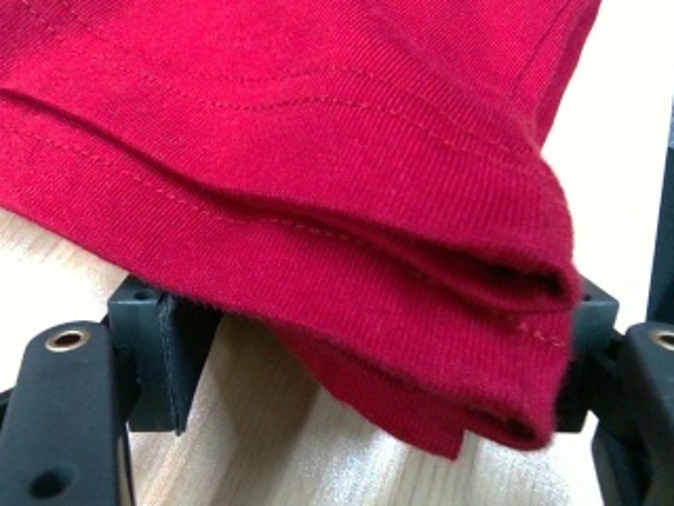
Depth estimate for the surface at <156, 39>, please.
approx. 0.096 m
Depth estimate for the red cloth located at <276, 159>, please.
approx. 0.073 m
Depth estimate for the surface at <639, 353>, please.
approx. 0.065 m
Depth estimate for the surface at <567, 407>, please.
approx. 0.079 m
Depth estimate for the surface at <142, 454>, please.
approx. 0.093 m
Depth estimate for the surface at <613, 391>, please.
approx. 0.071 m
